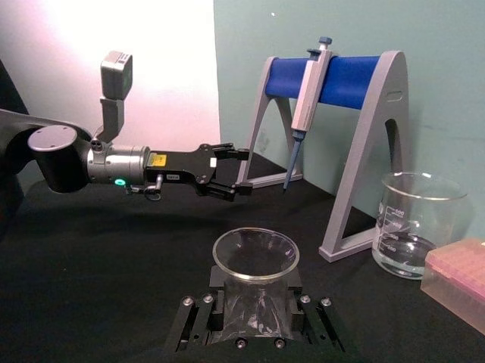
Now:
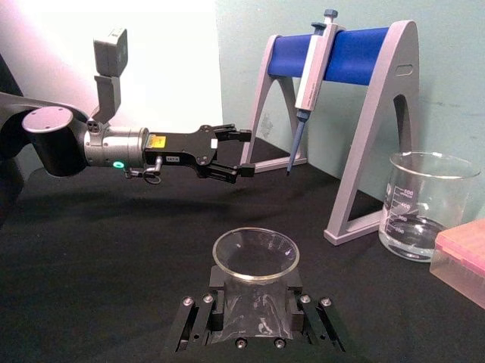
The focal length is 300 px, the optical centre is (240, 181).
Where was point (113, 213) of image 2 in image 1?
[112, 228]
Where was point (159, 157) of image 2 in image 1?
[160, 175]
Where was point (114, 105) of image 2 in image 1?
[117, 126]
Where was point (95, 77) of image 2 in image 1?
[101, 100]
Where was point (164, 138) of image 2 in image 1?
[164, 156]
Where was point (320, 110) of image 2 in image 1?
[316, 129]
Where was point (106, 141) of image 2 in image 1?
[109, 160]
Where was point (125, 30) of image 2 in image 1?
[131, 56]
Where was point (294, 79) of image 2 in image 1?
[290, 99]
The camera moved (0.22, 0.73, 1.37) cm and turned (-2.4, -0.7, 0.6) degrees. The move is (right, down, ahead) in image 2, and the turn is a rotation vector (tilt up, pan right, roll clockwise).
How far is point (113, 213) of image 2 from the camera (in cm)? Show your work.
In image 1: (112, 228)
Lens distortion: small
With the camera's turn undone = (112, 228) rotated by (2.4, 0.7, -0.6) degrees = (117, 216)
Disparity in x = 117 - 113 = 4 px, too small to triangulate
Depth ≈ 50.0 cm
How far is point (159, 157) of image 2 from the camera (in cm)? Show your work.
In image 1: (160, 175)
Lens distortion: small
With the camera's turn undone = (160, 175) rotated by (2.4, 0.7, -0.6) degrees = (164, 163)
Disparity in y = 163 - 157 = 6 px, too small to triangulate
Depth ≈ 39.7 cm
